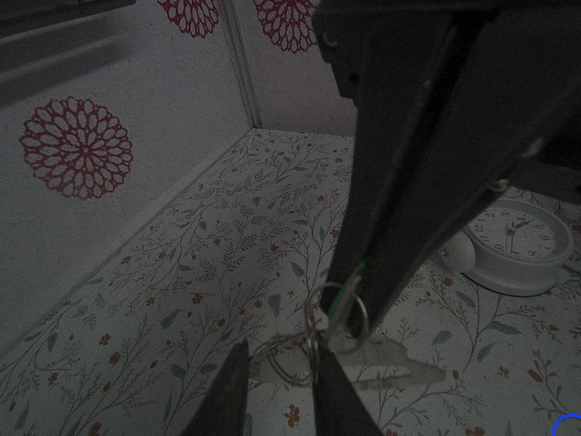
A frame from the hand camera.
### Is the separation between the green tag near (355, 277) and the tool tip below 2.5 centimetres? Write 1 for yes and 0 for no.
0

